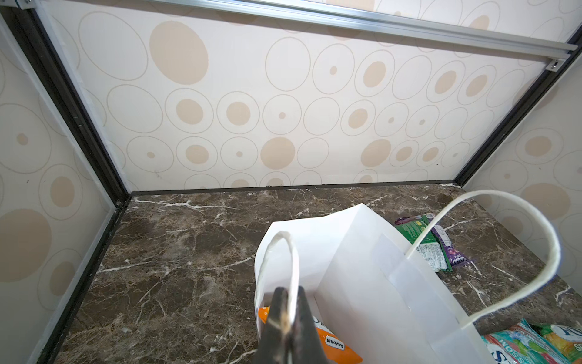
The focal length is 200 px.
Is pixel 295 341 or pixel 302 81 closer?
pixel 295 341

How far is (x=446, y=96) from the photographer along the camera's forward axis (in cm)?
58.9

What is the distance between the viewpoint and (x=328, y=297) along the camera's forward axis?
13.28 inches

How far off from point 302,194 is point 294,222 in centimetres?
42.0

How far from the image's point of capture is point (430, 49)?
497 mm

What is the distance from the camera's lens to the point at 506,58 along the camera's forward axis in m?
0.549

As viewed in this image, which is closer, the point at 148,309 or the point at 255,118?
the point at 148,309

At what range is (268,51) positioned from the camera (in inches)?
17.10

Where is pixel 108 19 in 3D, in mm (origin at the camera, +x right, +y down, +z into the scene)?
(-314, -266, 353)

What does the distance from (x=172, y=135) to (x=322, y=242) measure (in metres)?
0.454

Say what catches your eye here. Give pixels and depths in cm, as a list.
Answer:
- orange packet (338, 346): 24.9 cm
- paper bag (362, 267): 26.1 cm

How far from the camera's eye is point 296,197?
0.622 metres

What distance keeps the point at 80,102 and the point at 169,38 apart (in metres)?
0.222

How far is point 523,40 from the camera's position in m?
0.498

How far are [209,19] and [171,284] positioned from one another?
0.483m

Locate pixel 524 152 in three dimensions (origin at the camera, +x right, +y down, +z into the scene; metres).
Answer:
(0.767, -0.091, 0.658)

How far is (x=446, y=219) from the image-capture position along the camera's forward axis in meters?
0.639

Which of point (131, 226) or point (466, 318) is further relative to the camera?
point (131, 226)
